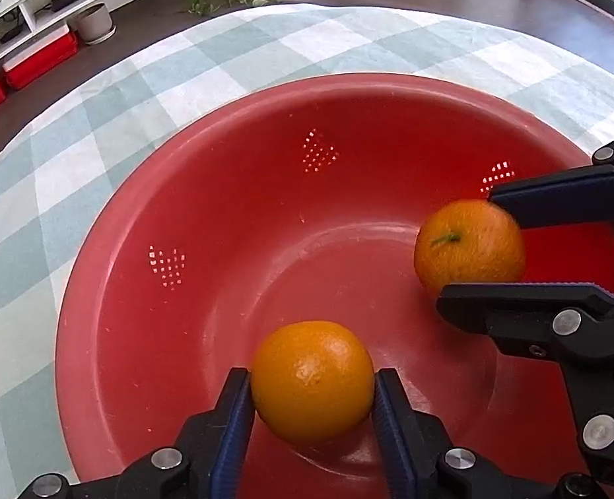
In the actual world, the red perforated plastic basin at x=192, y=171 is how far from the smooth round orange at x=311, y=379? No need to be exact. Don't use digits.

Nine centimetres.

What is the distance between pixel x=498, y=10 and pixel x=372, y=333, measured point to point? No need to be exact. Don't use digits.

One hundred seventy-two centimetres.

What's nearer the camera in this picture, the smooth round orange at x=311, y=379 or the red perforated plastic basin at x=192, y=171?

The smooth round orange.

